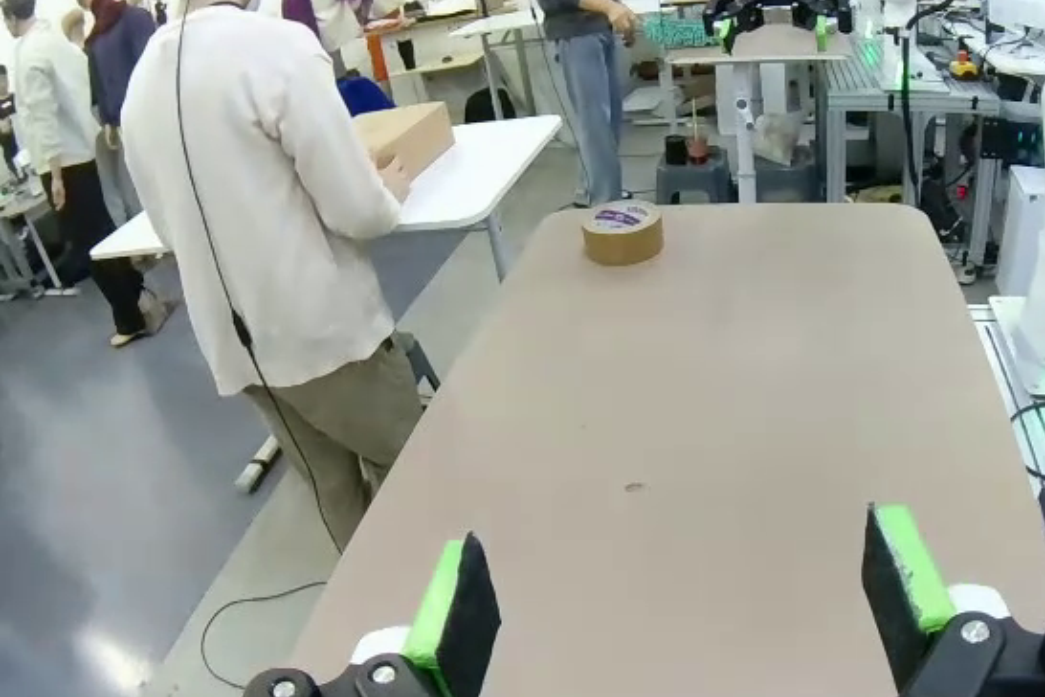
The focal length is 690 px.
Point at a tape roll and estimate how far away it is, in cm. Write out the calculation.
Location: (622, 230)
Edges: (584, 233), (663, 233)
Apparent span = 663 - 584 = 79 px
Physical span ~ 10.8 cm
Depth = focal length * physical span / apparent span = 690 * 10.8 / 79 = 94.3 cm
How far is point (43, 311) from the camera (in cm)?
343.4
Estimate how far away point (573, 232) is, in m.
1.033
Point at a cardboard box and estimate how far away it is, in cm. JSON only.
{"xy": [414, 133], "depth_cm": 138.3}
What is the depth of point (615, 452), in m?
0.636
